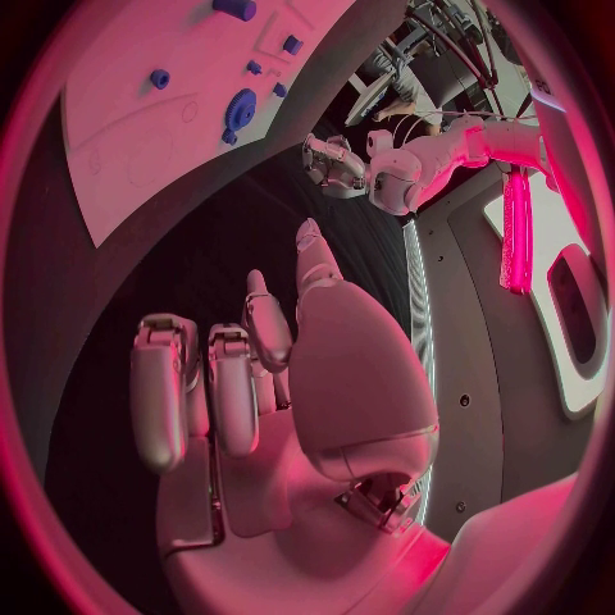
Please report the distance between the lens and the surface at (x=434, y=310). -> 1.50 m.
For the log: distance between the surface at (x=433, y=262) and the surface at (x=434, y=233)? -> 0.47 m.
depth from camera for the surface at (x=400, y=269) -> 1.87 m.
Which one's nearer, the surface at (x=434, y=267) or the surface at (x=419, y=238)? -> The surface at (x=434, y=267).
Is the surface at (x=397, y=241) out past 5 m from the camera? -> No.
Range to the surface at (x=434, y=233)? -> 1.95 m.
